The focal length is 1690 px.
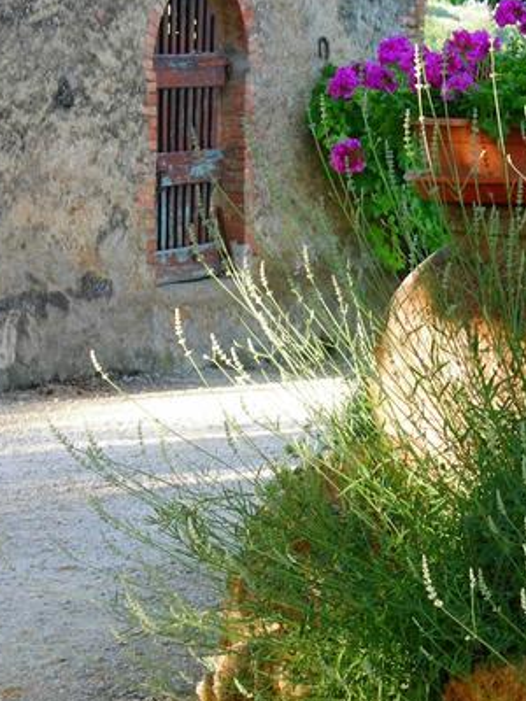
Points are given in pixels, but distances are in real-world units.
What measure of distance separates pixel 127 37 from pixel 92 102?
20.5 inches

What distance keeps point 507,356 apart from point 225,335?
328 inches

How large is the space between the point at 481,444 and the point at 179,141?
27.6 ft

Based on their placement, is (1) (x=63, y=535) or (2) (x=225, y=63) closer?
(1) (x=63, y=535)

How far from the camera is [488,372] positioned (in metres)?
3.67

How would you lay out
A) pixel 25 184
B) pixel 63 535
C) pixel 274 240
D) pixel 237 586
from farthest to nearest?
1. pixel 274 240
2. pixel 25 184
3. pixel 63 535
4. pixel 237 586

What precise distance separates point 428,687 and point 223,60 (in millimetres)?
8990

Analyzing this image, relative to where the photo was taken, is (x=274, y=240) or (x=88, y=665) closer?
(x=88, y=665)

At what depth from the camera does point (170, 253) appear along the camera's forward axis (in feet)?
37.4

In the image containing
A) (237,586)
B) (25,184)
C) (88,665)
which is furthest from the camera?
(25,184)

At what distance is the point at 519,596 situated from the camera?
337 centimetres

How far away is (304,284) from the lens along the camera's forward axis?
42.9 feet

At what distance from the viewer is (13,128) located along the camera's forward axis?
997 centimetres

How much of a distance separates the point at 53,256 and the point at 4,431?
1.93m

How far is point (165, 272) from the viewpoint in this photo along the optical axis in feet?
37.1

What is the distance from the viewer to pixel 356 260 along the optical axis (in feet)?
42.3

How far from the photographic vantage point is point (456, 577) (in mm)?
3353

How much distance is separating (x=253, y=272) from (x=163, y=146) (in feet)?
3.76

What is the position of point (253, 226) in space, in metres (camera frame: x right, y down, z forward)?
(-0.07, -0.87, 11.90)

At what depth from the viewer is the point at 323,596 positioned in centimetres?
350

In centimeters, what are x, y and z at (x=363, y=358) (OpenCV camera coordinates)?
(23, 2, 392)

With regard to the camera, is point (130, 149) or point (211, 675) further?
point (130, 149)

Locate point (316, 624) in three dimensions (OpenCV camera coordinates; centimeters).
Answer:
(11, 58, 353)
